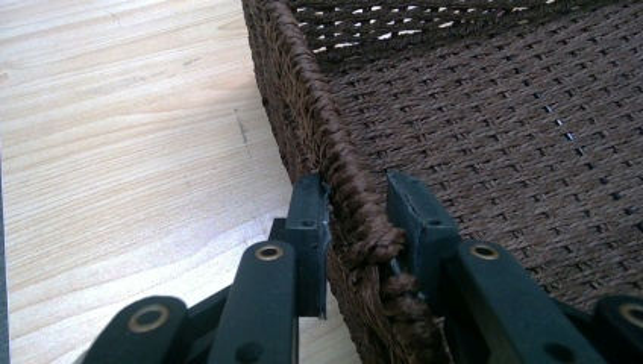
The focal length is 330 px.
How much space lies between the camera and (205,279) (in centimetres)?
18.4

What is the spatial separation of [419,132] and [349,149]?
13.3cm

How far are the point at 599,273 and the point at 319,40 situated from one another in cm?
21.2

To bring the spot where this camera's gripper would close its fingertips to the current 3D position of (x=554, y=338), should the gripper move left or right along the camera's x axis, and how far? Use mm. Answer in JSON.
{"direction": "right", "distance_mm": 25}

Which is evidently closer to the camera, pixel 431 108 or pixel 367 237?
pixel 367 237

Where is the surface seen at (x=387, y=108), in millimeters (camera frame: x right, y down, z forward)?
(44, -50, 221)

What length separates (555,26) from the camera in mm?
256

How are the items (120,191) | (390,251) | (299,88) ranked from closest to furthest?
(390,251), (299,88), (120,191)

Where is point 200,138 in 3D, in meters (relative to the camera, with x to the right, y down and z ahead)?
(-0.081, -0.029, 0.221)

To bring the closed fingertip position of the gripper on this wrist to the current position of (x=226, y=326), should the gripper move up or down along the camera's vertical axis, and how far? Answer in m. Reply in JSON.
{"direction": "down", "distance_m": 0.021}

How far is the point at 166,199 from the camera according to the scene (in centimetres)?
20.3

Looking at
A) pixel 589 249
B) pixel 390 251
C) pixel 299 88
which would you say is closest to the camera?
pixel 390 251

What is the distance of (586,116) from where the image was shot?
21.9 centimetres

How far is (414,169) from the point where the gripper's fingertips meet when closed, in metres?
0.102

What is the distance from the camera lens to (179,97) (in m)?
0.234

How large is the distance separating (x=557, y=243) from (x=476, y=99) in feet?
0.340

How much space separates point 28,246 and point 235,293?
20.2 cm

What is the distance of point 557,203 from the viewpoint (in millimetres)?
192

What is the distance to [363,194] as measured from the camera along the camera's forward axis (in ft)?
0.290

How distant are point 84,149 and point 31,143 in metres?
0.036

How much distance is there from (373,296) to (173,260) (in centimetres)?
14.6

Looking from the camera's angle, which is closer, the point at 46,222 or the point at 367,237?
the point at 367,237

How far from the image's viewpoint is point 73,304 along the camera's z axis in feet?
0.582

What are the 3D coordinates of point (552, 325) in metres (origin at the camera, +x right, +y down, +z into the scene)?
(0.036, 0.022, 0.051)

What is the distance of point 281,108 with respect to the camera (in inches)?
7.02

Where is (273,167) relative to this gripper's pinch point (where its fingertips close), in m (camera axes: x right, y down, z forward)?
(-0.041, -0.011, 0.102)

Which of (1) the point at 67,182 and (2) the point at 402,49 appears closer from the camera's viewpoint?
(1) the point at 67,182
